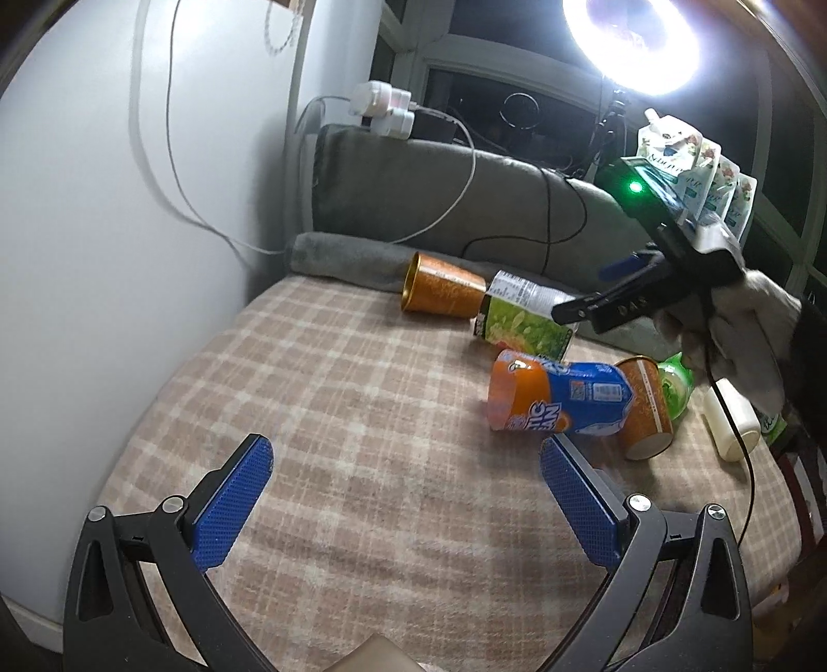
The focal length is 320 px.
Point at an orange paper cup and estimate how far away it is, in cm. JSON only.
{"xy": [440, 288], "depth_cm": 32.9}
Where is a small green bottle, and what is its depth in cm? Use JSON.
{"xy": [676, 379], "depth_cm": 24.5}
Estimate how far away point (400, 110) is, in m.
0.319
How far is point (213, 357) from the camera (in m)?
0.258
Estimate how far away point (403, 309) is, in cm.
35.7
